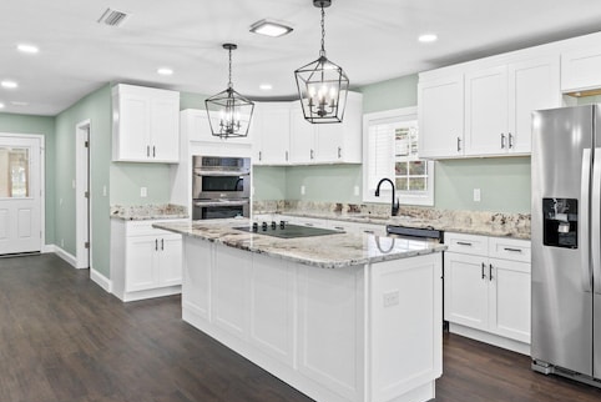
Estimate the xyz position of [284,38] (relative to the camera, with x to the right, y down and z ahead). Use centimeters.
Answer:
(-13, -138, 393)

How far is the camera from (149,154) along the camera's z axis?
5.67 m

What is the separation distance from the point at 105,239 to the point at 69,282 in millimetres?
916

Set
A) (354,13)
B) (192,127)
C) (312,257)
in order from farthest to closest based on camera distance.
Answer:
(192,127) → (354,13) → (312,257)

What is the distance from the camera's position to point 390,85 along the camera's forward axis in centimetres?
545

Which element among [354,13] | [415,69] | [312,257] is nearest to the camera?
[312,257]

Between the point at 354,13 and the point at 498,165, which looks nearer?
the point at 354,13

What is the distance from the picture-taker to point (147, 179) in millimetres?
6088

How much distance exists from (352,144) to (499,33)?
7.97ft

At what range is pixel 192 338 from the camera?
4.13m

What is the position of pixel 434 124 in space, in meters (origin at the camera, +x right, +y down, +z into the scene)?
(1.32, -0.76, 4.50)

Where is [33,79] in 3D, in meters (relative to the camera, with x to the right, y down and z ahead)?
(-3.10, -1.42, 5.59)

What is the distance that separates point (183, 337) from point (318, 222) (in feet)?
7.09

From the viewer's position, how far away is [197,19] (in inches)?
137

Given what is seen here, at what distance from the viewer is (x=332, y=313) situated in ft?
8.94

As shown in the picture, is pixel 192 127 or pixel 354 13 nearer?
pixel 354 13

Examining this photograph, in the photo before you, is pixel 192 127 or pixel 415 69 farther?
pixel 192 127

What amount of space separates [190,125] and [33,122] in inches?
175

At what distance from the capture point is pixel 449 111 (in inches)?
172

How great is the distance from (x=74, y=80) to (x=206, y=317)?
342 centimetres

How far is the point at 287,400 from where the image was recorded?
2937 mm

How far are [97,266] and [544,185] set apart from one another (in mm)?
5466

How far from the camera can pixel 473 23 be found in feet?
11.3
